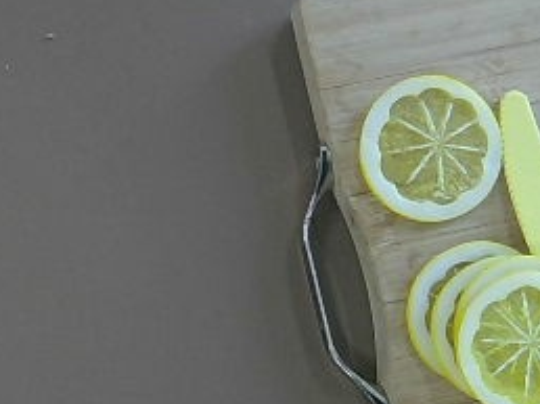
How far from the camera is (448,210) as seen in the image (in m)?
0.39

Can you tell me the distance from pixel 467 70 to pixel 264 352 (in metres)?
0.14

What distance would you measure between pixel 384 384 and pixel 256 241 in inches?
2.97

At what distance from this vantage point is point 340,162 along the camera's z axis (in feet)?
1.29

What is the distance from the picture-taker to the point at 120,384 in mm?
378

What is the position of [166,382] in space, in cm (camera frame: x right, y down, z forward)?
(-4.1, 7.1, 38.2)

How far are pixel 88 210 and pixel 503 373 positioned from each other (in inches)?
6.75

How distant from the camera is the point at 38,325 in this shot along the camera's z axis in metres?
0.38

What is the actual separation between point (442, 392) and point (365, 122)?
0.11 m

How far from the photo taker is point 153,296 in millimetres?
386

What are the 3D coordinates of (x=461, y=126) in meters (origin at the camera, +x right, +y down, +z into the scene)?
(0.075, -0.030, 0.401)

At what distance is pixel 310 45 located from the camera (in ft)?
1.31

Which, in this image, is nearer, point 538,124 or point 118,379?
point 118,379

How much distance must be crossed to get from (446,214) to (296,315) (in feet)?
0.23

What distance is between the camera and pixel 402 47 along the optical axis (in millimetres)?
407

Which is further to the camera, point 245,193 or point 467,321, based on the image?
point 245,193

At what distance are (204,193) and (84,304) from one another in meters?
0.07

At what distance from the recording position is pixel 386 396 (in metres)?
0.39

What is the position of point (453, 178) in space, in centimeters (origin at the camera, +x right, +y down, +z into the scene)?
(7.1, -0.9, 39.7)

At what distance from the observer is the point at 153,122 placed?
398 mm
